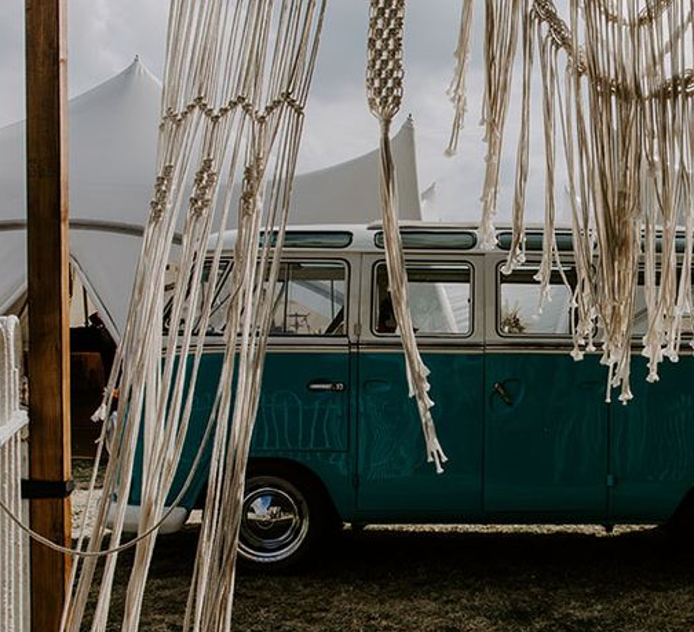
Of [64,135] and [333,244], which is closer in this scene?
[64,135]

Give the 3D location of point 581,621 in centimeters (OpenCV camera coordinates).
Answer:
(102, 133, 365)

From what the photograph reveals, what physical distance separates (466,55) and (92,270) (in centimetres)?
653

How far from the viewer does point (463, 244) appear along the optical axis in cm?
426

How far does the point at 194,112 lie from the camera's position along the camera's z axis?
115cm

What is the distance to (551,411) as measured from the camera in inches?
163

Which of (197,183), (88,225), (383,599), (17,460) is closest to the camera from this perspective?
(197,183)

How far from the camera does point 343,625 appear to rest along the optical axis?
364 cm

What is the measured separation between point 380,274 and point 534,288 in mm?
776

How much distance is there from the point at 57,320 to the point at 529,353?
2.94 metres

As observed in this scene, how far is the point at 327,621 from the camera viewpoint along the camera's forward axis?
369cm

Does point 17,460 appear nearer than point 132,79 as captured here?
Yes

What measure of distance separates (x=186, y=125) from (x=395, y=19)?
0.98 feet

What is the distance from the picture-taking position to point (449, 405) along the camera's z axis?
4219 millimetres

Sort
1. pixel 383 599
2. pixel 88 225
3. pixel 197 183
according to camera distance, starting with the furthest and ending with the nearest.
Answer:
pixel 88 225 > pixel 383 599 > pixel 197 183

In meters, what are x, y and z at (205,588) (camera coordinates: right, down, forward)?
(-0.18, 0.35, 1.10)

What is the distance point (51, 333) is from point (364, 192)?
6308mm

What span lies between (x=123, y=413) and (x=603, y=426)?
11.0 ft

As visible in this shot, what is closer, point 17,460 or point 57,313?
point 57,313

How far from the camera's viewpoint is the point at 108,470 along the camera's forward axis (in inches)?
43.8

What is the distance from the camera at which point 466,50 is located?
1156 millimetres

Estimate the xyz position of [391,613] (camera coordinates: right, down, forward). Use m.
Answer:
(0.20, 1.33, 3.79)

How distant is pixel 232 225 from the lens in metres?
6.11
